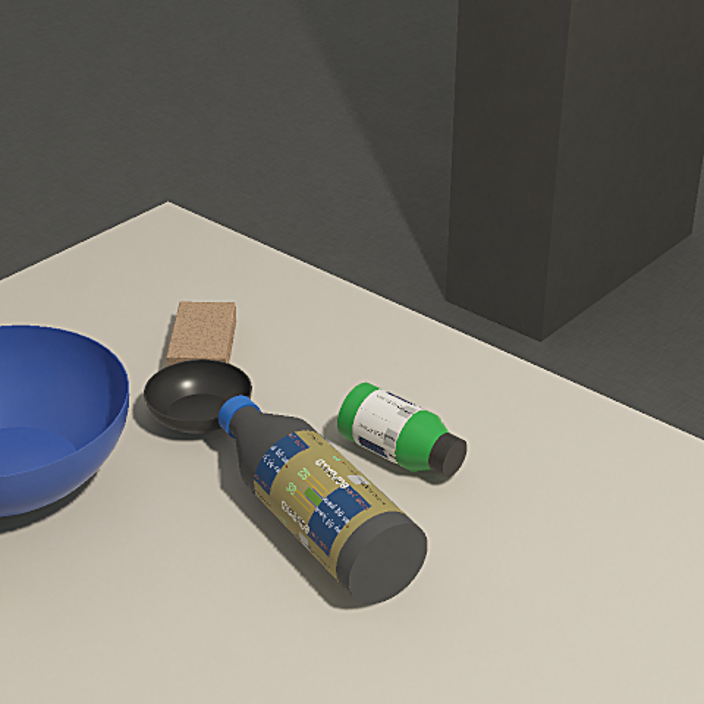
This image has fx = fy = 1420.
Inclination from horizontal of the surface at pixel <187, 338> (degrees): 0
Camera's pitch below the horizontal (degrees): 33
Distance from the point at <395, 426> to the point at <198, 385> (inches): 7.3
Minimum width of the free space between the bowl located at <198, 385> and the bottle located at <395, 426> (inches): 2.9
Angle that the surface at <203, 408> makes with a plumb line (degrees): 90
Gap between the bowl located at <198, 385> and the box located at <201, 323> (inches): 0.5
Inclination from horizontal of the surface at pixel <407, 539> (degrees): 90
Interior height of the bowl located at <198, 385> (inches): 0.9
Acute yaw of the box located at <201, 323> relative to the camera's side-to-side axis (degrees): 89
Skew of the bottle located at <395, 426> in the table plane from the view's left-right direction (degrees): 40
